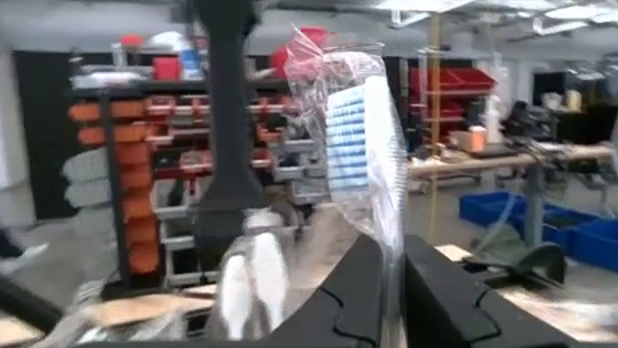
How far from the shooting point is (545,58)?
4314 millimetres

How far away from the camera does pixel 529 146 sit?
2320 mm

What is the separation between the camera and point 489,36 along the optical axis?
4.32 metres

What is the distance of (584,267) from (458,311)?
279.5cm

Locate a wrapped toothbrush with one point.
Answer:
(350, 136)

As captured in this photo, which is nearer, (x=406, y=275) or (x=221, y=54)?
(x=406, y=275)

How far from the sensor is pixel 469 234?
281.9 centimetres

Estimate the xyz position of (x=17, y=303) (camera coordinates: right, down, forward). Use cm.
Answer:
(-29.3, 13.1, 45.5)

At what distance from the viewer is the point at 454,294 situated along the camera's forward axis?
0.07 metres

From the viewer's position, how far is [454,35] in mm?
4348

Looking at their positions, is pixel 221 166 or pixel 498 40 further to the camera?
pixel 498 40

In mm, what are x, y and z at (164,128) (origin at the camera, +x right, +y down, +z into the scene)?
(-589, -186, 1819)

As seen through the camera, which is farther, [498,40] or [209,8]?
[498,40]

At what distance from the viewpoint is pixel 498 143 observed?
7.501ft

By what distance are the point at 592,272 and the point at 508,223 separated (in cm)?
61.7

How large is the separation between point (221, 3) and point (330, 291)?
16.68 inches

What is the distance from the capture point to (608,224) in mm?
2499

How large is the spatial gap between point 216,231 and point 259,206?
0.05 meters
